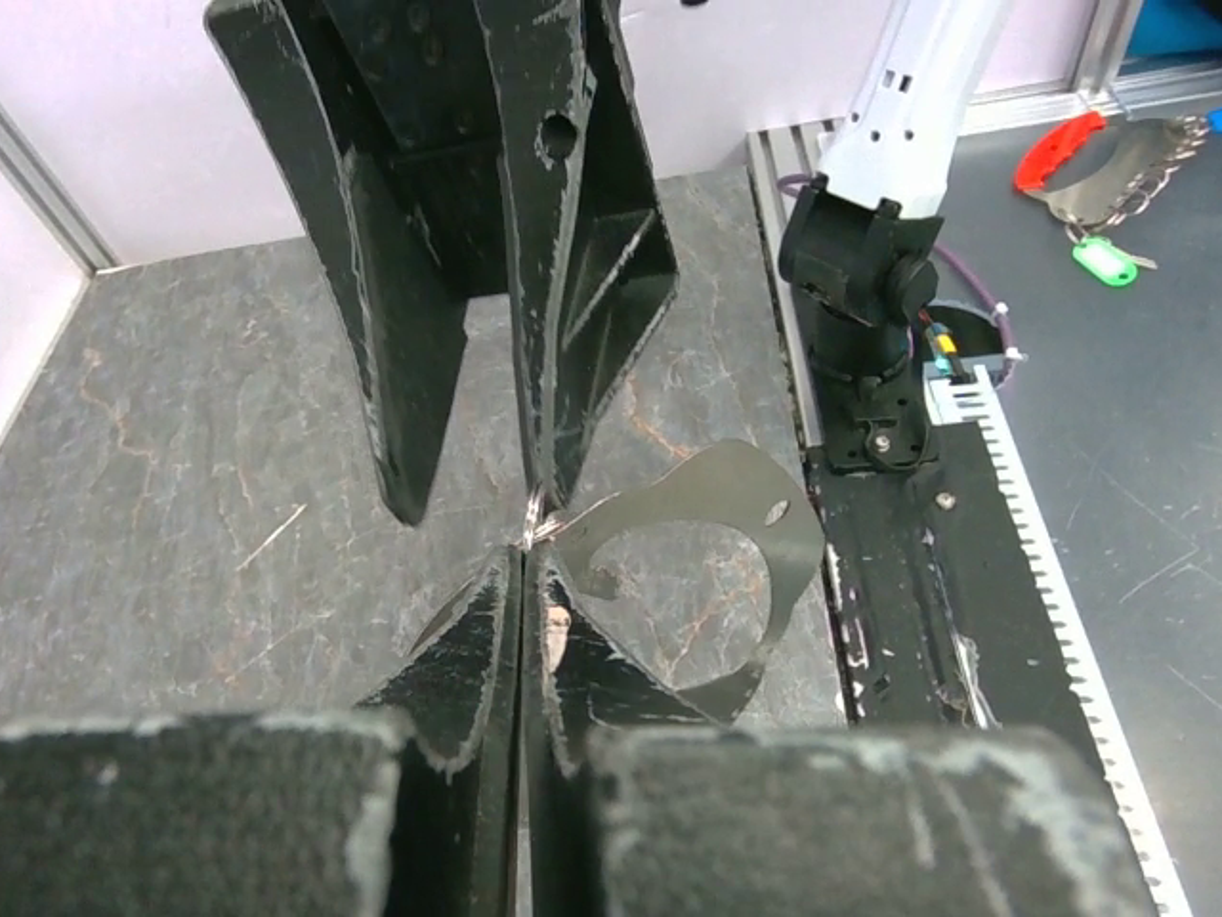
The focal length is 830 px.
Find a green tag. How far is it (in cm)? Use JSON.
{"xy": [1102, 258], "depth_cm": 60.0}
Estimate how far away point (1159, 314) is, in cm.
56.6
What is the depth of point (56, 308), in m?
0.87
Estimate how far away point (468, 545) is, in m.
0.58
